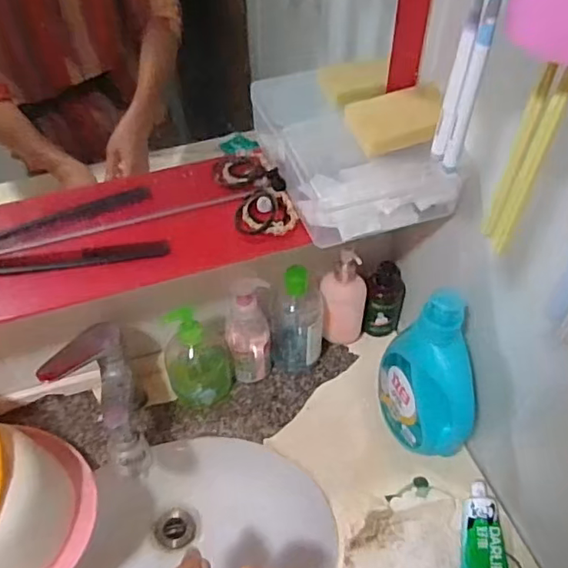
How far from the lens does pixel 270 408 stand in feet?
2.52

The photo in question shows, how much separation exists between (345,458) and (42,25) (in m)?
0.87

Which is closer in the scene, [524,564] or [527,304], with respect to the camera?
[527,304]

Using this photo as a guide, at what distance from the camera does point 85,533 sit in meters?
0.63

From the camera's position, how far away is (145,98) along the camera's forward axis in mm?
1035

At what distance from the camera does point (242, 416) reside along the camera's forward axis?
75.6cm

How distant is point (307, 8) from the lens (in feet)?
3.04

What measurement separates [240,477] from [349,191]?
1.481ft

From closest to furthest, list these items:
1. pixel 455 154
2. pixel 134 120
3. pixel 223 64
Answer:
pixel 455 154
pixel 134 120
pixel 223 64

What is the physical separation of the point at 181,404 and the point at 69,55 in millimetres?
690

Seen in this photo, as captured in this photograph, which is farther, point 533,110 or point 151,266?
point 151,266

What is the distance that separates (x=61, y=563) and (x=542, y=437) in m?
0.55

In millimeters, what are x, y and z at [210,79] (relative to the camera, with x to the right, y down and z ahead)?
(-227, -606, 1864)

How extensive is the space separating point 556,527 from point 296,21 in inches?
33.25

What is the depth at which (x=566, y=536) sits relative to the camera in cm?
56.8

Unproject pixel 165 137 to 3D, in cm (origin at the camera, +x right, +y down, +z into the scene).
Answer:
(-26.9, -31.9, 136.0)

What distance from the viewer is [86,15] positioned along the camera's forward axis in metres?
1.07

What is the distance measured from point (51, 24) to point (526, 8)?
946 mm

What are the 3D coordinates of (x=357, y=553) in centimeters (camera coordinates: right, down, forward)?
(8.7, 31.9, 62.8)

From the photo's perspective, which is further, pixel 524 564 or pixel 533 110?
pixel 524 564

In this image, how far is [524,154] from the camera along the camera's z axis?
1.195 ft

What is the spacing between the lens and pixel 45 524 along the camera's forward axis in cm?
61.6

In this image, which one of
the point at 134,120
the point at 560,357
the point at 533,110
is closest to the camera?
the point at 533,110
